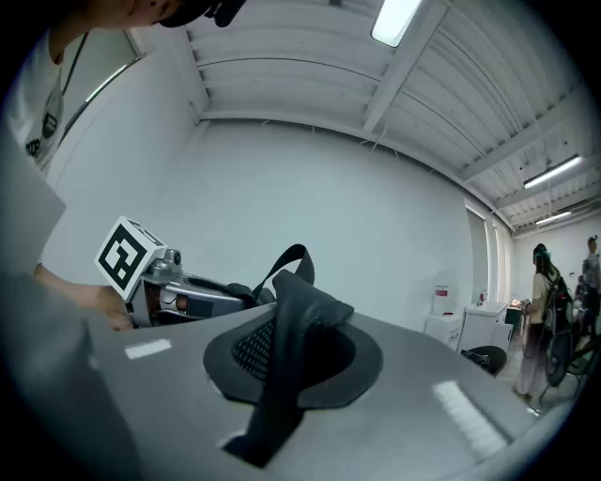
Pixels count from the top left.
Give the depth of the surface at [224, 186] relative to the camera. Report lengths in m.
Answer: 1.23 m
Tell me the distance from the viewpoint to the surface at [215, 182]. Report lengths in m.
Answer: 1.23 m
Please tell me the depth of the surface at [227, 143] as seen from the camera. Report lengths in m.
Answer: 1.35 m
What's the camera depth reading for the surface at [266, 109] (m)?
Answer: 1.24 m
What's the distance to the surface at [198, 271] from the camera position (m)?
Answer: 1.04 m
